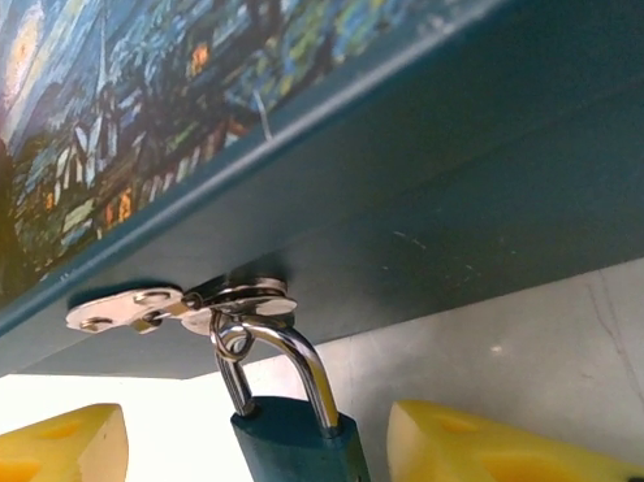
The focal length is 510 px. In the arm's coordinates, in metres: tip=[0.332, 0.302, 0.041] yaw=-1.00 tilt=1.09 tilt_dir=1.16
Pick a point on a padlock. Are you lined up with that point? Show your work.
Padlock: pixel (308, 468)
Going straight down, the gripper lands at: (261, 428)
Gap right in the picture ≈ 0.008 m
Gap up in the picture ≈ -0.006 m
Picture right, in the arm's axes = (cos(yaw), sin(yaw)) = (cos(-1.00), sin(-1.00)) = (0.540, -0.841)
Picture up, in the arm's axes = (-sin(yaw), cos(yaw)) = (0.841, 0.540)
Move = gap right × picture right + gap up × picture up = 0.008 × (0.540, -0.841) + (-0.006) × (0.841, 0.540) = (-0.001, -0.010) m
New position = tip + move = (0.332, 0.302) + (-0.001, -0.010) = (0.331, 0.292) m
Length of the move = √((-0.001)² + (-0.010)²) = 0.010 m
Lined up (within 0.02 m)? 0.010 < 0.02, so yes
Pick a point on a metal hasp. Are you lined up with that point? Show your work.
Metal hasp: pixel (164, 308)
Going straight down, the gripper lands at: (261, 428)
Gap right in the picture ≈ 0.012 m, after correcting for the viewing angle (in raw pixels, the point is left of the landing spot)
Gap up in the picture ≈ 0.016 m
Picture right, in the arm's axes = (cos(yaw), sin(yaw)) = (cos(-1.00), sin(-1.00)) = (0.540, -0.841)
Picture up, in the arm's axes = (-sin(yaw), cos(yaw)) = (0.841, 0.540)
Move = gap right × picture right + gap up × picture up = 0.012 × (0.540, -0.841) + 0.016 × (0.841, 0.540) = (0.020, -0.001) m
New position = tip + move = (0.332, 0.302) + (0.020, -0.001) = (0.352, 0.301) m
Length of the move = √(0.020² + (-0.001)²) = 0.02002 m
Lined up (within 0.02 m)? 0.02002 ≥ 0.02, so no
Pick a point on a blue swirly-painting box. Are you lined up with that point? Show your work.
Blue swirly-painting box: pixel (384, 117)
Going straight down, the gripper lands at: (261, 428)
Gap right in the picture ≈ 0.056 m
Gap up in the picture ≈ 0.020 m
Picture right, in the arm's axes = (cos(yaw), sin(yaw)) = (cos(-1.00), sin(-1.00)) = (0.540, -0.841)
Picture up, in the arm's axes = (-sin(yaw), cos(yaw)) = (0.841, 0.540)
Move = gap right × picture right + gap up × picture up = 0.056 × (0.540, -0.841) + 0.020 × (0.841, 0.540) = (0.047, -0.036) m
New position = tip + move = (0.332, 0.302) + (0.047, -0.036) = (0.379, 0.266) m
Length of the move = √(0.047² + (-0.036)²) = 0.059 m
Lined up (within 0.02 m)? 0.059 ≥ 0.02, so no
